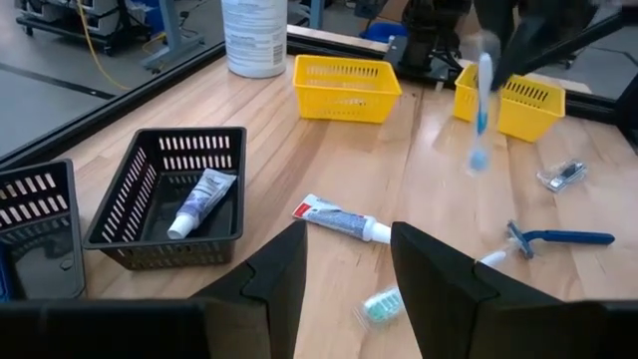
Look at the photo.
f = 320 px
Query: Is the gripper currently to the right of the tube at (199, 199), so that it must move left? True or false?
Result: true
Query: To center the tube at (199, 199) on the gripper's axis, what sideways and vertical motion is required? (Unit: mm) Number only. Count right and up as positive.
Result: -127, -65
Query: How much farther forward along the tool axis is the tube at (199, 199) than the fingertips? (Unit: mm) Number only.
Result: 187
